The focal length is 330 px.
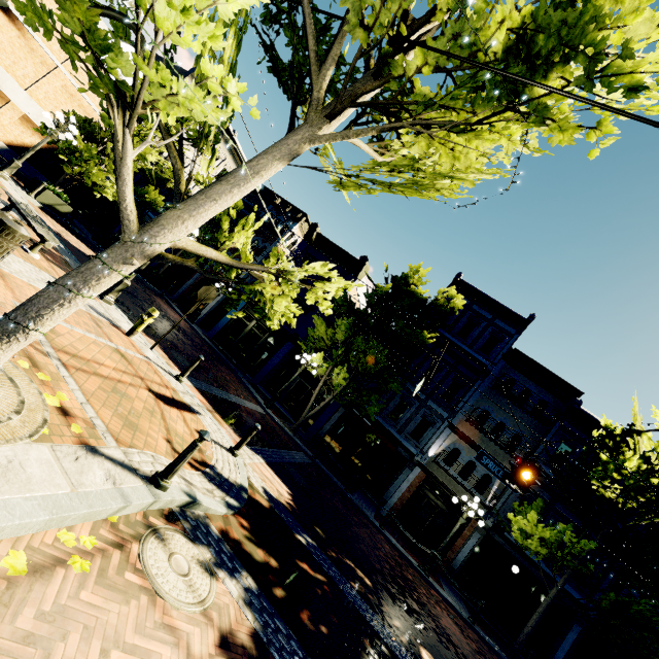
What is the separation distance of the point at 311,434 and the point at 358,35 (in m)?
19.0

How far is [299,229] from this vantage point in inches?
1056

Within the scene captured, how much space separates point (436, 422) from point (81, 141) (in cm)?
2236

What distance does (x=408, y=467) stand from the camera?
18.4 metres

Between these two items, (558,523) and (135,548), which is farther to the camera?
(558,523)

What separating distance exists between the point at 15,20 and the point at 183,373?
69.4ft

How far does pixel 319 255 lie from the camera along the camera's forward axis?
80.7 ft

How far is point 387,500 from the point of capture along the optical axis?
59.0ft

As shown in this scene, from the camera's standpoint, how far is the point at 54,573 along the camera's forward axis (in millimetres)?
2564

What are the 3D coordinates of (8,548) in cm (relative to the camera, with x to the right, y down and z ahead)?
(-240, 163, 246)

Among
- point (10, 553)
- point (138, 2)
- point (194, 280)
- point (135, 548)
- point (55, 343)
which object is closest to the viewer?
point (138, 2)

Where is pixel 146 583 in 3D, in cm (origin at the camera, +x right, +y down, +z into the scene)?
(-173, 241, 312)

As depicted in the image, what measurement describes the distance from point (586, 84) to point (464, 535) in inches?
766

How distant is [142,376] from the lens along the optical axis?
705 cm

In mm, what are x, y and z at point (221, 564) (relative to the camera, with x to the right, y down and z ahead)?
(-1365, 2985, 4180)

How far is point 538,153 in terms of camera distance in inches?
179

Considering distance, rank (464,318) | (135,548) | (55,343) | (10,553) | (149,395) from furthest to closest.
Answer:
(464,318) → (149,395) → (55,343) → (135,548) → (10,553)

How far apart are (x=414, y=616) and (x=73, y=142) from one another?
2076cm

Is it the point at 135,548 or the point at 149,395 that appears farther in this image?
the point at 149,395

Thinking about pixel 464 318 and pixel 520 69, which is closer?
pixel 520 69

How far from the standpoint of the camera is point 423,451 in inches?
731

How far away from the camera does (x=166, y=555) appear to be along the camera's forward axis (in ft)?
11.8

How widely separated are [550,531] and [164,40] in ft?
54.4
